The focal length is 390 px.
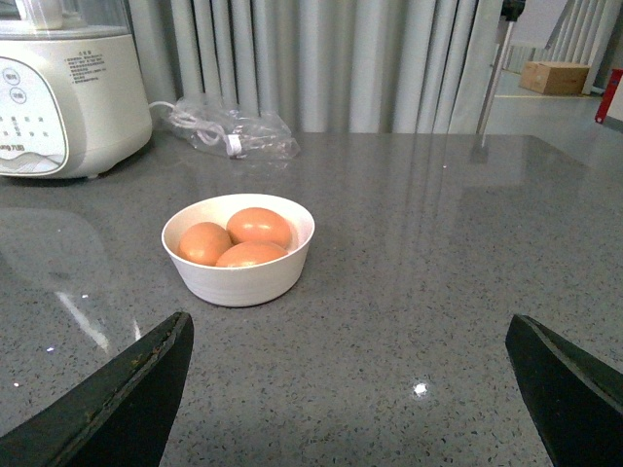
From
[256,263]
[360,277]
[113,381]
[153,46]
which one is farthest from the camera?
[153,46]

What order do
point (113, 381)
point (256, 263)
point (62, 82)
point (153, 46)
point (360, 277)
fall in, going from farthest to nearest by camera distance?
point (153, 46) > point (62, 82) > point (360, 277) > point (256, 263) > point (113, 381)

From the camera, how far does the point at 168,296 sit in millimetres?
306

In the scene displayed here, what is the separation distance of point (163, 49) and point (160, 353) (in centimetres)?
70.7

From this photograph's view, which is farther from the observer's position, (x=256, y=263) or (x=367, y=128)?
(x=367, y=128)

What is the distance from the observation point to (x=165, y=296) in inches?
12.05

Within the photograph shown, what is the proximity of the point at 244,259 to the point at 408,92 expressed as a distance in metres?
0.548

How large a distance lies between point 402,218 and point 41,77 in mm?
417

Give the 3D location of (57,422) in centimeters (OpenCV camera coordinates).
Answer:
(-4.2, 3.0, 6.3)

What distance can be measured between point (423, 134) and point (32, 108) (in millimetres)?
584

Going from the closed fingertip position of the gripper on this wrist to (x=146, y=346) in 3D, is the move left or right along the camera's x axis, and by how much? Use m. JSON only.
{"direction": "left", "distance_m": 0.043}

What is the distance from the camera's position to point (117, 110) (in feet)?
1.614

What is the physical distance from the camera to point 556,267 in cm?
34.5

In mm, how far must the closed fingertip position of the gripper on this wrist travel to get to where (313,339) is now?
174

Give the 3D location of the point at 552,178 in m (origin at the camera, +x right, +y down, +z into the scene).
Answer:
(0.331, -0.083, 0.529)

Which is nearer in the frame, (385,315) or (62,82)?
(385,315)

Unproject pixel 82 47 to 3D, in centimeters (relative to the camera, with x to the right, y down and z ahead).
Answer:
(-26.0, -21.7, 43.4)

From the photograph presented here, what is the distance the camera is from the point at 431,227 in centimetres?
40.9

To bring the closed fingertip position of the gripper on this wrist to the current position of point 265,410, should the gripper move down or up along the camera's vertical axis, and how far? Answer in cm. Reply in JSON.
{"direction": "down", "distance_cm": 7.5}

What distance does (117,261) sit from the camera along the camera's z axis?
0.348 m

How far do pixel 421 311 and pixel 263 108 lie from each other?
1.756 feet

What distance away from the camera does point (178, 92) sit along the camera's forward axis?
71.2 centimetres

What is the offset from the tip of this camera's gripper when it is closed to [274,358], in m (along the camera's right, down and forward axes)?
(-0.033, 0.056, 0.151)

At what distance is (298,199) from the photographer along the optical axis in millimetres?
466

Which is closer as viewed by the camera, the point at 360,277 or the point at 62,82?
the point at 360,277

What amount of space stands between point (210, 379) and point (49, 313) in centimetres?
14.7

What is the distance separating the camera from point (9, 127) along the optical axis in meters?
0.436
